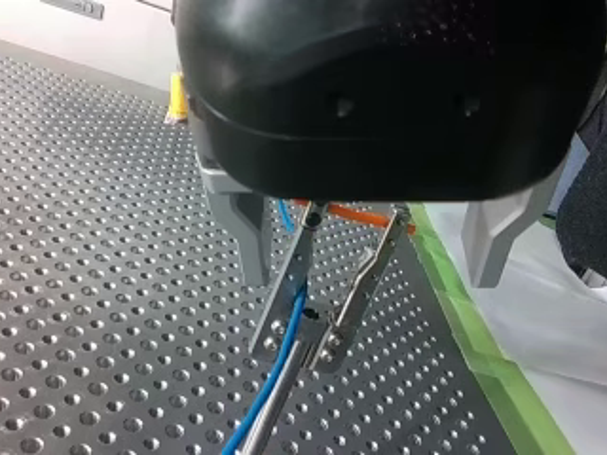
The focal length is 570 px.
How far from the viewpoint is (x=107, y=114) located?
62.9 cm

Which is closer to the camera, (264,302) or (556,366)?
(264,302)

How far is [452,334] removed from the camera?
0.463m

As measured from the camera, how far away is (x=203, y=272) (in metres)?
0.422

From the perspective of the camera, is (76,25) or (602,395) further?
(76,25)

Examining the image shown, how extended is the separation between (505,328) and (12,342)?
0.393m

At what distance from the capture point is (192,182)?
0.553 meters

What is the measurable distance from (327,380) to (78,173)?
0.281 metres

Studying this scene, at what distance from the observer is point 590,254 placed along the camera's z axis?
80.6cm

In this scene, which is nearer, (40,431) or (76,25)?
(40,431)

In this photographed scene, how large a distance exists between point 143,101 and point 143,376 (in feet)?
1.540

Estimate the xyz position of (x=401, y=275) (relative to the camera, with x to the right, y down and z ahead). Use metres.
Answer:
(0.090, 0.045, 0.529)

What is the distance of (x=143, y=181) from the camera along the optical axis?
519 mm

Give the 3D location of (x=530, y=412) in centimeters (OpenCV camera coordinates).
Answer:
(16.2, 13.2, 40.3)

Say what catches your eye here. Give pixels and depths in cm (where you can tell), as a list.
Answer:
- blue cable (285, 349)
- metal forked clip (289, 279): 17.4 cm

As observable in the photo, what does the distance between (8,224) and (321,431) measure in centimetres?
24.7

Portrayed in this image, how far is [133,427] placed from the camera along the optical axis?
0.282 m

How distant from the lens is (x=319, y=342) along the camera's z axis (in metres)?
0.190
